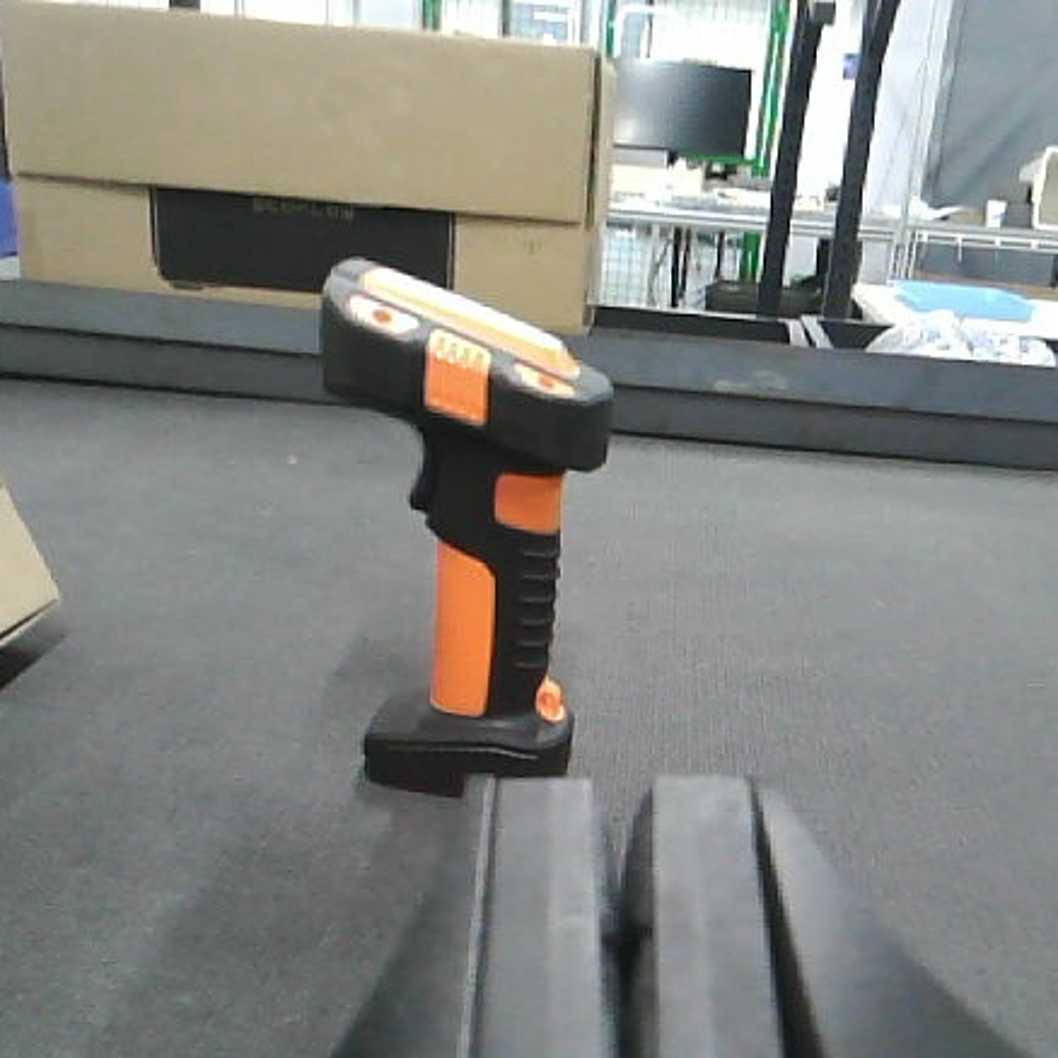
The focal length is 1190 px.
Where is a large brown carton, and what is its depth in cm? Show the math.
Position in the image: (295, 143)
Edge pixels: (4, 135), (607, 192)
Span in the image = √((607 - 4)² + (192 - 135)²) = 606 px
Actual span ≈ 47.9 cm
Depth = focal length · actual span / span in the image = 1190 · 47.9 / 606 = 94.1 cm
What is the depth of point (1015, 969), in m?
0.369
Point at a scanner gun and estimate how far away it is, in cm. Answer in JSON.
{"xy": [474, 535], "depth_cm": 42.1}
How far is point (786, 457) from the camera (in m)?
0.942
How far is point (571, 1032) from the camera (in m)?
0.079
